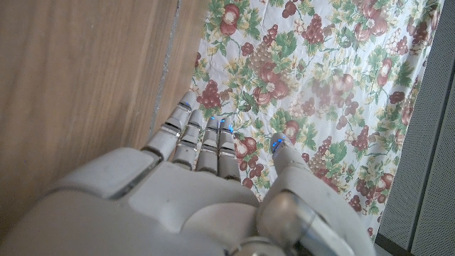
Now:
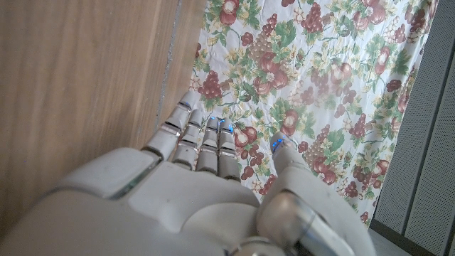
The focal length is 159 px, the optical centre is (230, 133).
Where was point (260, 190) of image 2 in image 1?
hidden
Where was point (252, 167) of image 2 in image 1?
[251, 179]
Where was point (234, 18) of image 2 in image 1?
[234, 29]
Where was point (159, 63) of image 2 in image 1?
[153, 75]
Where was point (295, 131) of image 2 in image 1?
[296, 143]
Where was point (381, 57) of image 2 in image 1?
[383, 69]
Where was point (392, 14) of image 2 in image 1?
[393, 26]
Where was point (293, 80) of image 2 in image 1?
[293, 91]
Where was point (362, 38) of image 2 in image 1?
[363, 49]
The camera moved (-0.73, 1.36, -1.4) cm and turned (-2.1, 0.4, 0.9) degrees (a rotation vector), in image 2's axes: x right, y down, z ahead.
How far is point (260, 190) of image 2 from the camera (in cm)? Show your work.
In image 1: hidden, so can't triangulate
Depth by eye ≈ 61.8 cm
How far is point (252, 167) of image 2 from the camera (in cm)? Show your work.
In image 1: (251, 179)
Lens distortion: small
With the camera's turn undone = (251, 179) rotated by (2.1, -0.4, -0.9) degrees = (250, 172)
Disparity in y = 172 − 167 = 5 px, too small to triangulate
Depth by eye ≈ 60.3 cm
